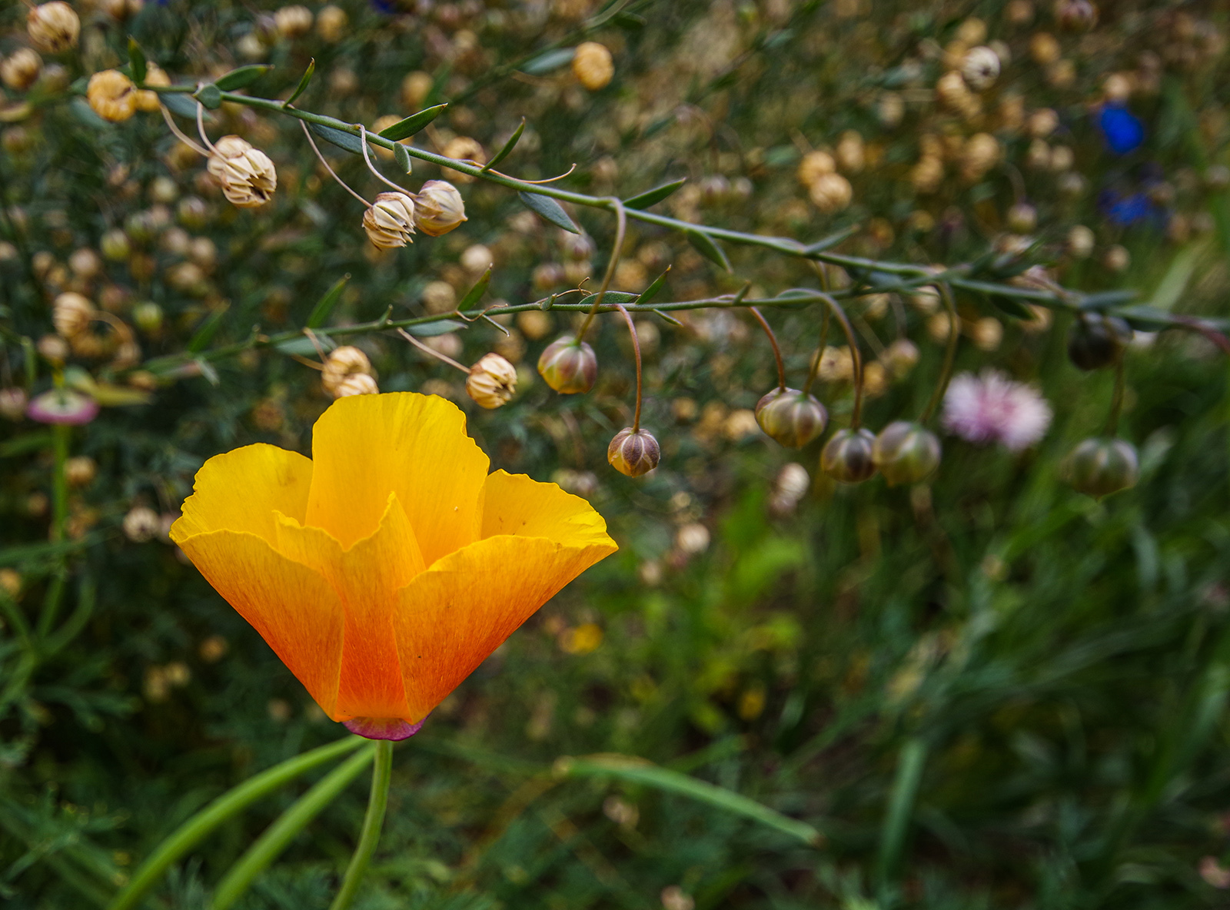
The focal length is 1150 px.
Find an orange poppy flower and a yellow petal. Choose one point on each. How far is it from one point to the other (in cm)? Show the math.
Orange poppy flower: at (385, 555), depth: about 11.7 cm
Yellow petal: at (492, 586), depth: about 11.9 cm
Offset across the image: about 1.1 cm
Depth offset = 11.9 - 11.7 = 0.2 cm
Distance = sqrt(offset across the image^2 + depth offset^2) = sqrt(1.1^2 + 0.2^2) = 1.1 cm
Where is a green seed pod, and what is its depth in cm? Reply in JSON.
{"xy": [791, 417], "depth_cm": 13.6}
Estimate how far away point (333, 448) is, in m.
0.130
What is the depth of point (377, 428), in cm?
13.1
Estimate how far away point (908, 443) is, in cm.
14.0
